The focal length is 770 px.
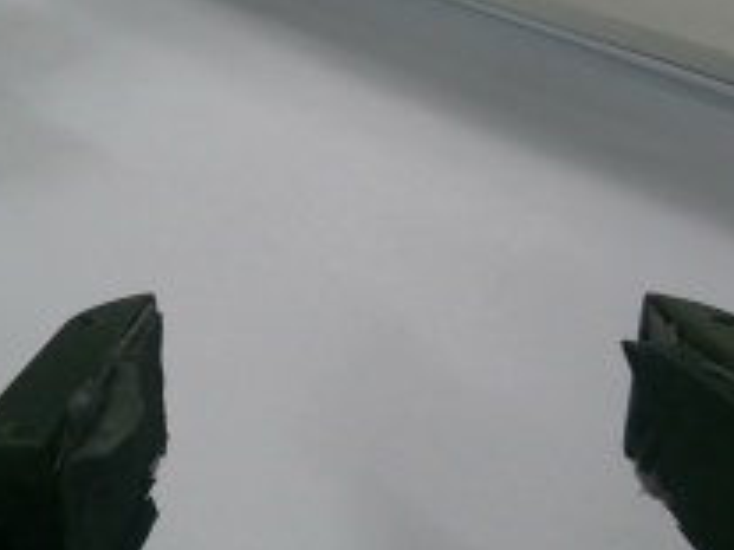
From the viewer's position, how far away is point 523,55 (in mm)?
268

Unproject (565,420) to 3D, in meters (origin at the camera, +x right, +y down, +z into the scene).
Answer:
(0.047, 0.035, 0.186)

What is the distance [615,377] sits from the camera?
0.190m

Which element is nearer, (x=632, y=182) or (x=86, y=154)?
(x=632, y=182)

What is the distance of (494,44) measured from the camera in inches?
10.83

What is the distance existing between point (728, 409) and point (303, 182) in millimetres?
187

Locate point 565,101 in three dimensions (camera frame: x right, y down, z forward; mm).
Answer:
(63, -55, 251)

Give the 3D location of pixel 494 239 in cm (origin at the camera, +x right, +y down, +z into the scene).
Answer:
(3.6, -1.0, 22.3)

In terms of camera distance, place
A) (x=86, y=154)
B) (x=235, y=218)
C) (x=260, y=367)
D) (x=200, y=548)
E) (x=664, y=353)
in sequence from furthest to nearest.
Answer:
(x=86, y=154) → (x=235, y=218) → (x=260, y=367) → (x=200, y=548) → (x=664, y=353)

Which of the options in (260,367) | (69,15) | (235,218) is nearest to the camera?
(260,367)

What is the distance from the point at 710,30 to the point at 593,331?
10.5cm

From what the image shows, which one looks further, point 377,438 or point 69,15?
point 69,15

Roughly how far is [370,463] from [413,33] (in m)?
0.169

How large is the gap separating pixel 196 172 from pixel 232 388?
0.092m

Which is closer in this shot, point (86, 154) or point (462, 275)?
point (462, 275)

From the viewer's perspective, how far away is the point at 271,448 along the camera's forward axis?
19.7 cm

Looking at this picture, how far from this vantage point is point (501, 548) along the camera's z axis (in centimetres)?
17.1

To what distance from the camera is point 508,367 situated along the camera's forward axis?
198 millimetres

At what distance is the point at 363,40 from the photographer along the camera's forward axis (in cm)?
29.4

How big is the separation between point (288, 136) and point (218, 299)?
7.0 centimetres

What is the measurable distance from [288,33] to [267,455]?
181 millimetres

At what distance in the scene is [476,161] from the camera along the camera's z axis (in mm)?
243

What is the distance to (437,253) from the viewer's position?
225 mm
